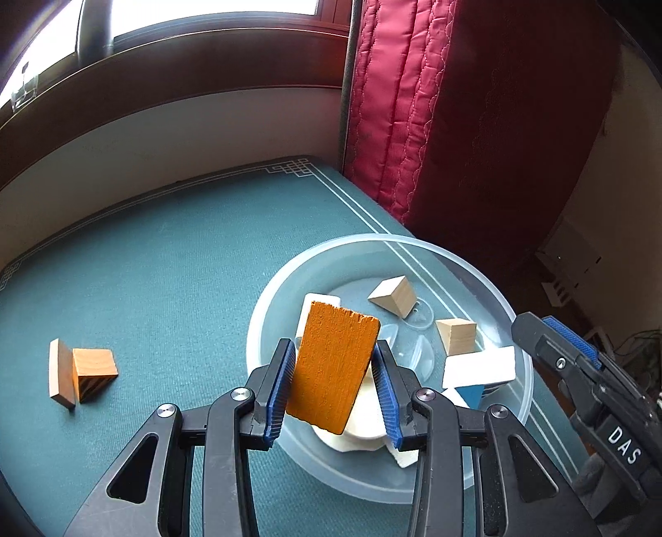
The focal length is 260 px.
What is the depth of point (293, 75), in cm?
32.4
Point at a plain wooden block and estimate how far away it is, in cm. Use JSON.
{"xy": [394, 295], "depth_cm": 21.2}
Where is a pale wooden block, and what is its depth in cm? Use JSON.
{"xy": [492, 366], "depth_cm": 15.6}
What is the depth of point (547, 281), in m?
1.335
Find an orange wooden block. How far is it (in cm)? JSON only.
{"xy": [339, 338], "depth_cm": 9.9}
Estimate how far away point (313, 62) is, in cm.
31.8
